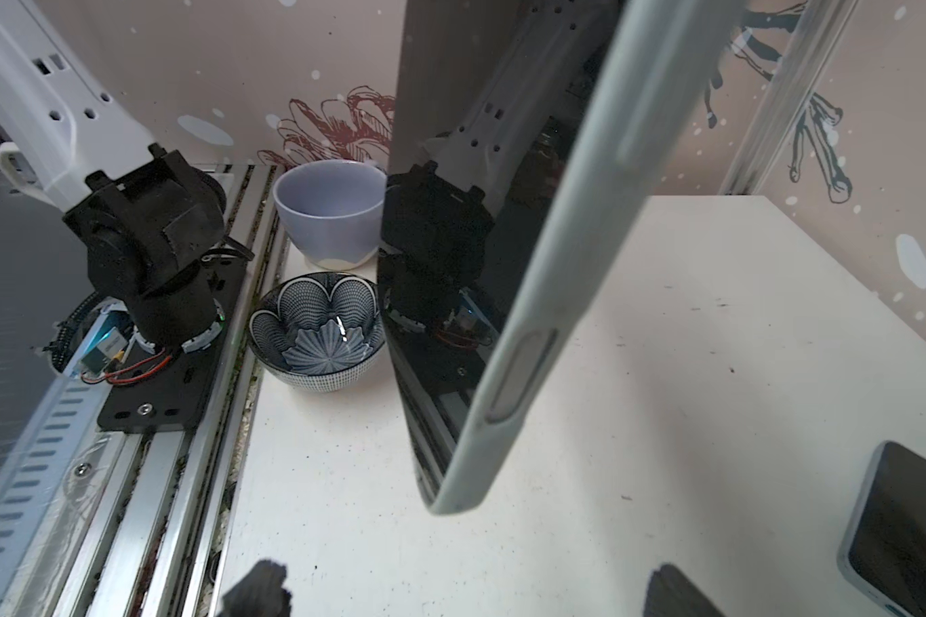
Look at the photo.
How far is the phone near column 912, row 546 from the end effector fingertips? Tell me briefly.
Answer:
The phone near column 912, row 546 is 41.4 centimetres away.
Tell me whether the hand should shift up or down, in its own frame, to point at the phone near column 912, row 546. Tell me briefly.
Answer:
It's down.
